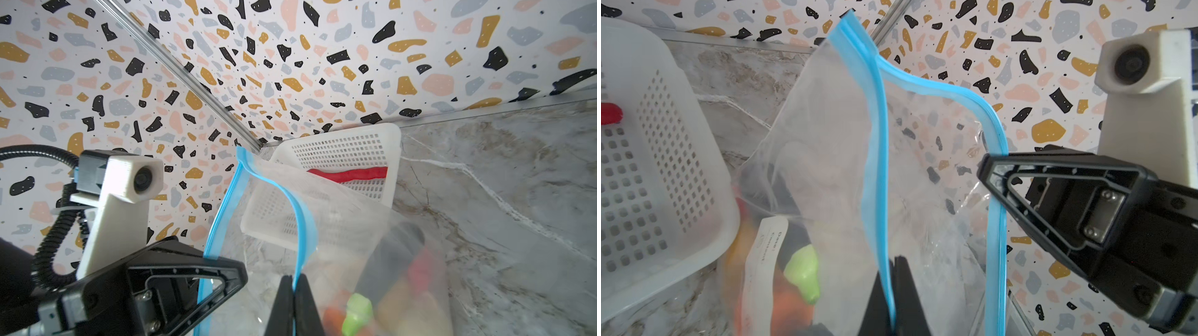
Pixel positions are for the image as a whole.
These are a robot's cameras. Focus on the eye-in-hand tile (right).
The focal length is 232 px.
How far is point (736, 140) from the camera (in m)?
0.37
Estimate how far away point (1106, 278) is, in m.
0.12
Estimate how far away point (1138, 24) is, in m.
0.45
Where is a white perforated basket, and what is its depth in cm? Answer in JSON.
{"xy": [619, 173], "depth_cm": 26.8}
